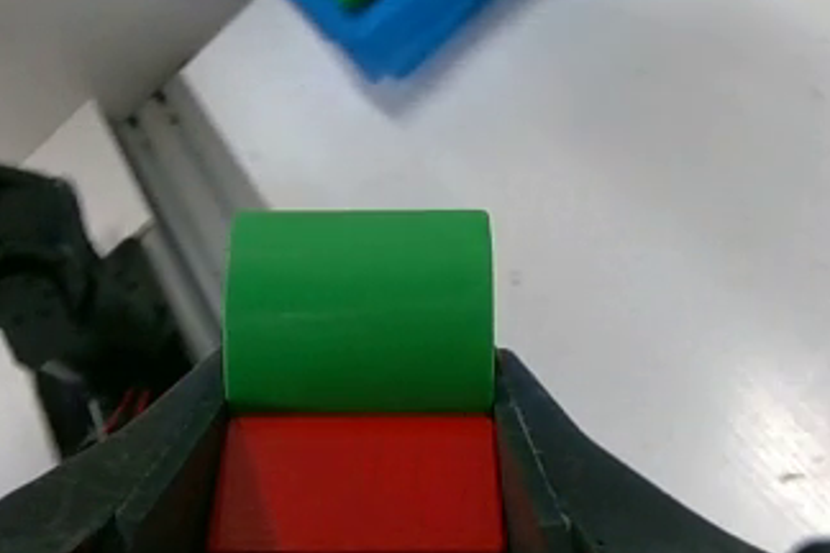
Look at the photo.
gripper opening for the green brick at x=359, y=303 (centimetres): 3.2
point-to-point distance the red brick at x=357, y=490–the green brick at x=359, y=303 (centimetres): 2.1
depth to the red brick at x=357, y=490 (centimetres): 10.9
